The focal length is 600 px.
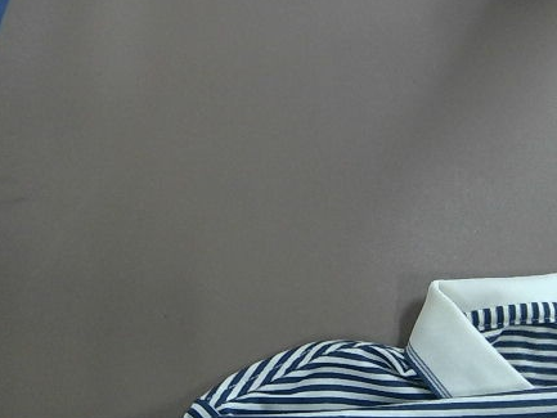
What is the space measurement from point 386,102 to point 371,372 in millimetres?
173

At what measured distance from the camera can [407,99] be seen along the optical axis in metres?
0.388

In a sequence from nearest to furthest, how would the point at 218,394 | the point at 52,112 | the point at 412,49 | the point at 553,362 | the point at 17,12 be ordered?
the point at 218,394 < the point at 553,362 < the point at 52,112 < the point at 17,12 < the point at 412,49

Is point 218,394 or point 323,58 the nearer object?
point 218,394

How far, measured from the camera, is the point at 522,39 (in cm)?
42.7

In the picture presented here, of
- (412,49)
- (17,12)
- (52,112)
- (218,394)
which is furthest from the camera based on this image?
(412,49)

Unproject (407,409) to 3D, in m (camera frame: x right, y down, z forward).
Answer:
(0.063, 0.098, 0.293)

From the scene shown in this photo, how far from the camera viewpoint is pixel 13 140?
1.100 feet

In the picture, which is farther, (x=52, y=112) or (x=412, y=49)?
(x=412, y=49)

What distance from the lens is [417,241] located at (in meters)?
0.344

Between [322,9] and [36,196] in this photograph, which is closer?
[36,196]

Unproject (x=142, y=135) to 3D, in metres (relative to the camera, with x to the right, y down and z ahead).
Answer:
(-0.080, -0.043, 0.348)

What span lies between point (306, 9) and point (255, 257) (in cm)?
18.6

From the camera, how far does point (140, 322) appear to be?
0.988ft

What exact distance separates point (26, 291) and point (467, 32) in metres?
0.331

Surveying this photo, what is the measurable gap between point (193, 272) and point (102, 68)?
144 millimetres

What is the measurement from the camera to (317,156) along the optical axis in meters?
0.359

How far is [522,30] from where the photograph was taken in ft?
1.413

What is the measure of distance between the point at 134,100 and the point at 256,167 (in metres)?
0.085

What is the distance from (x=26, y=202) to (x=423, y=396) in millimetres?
232

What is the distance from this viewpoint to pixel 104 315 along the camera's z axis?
0.300m

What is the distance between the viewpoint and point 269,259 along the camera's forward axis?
32.5cm

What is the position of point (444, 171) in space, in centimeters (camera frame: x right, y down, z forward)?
(10.1, -2.3, 36.8)
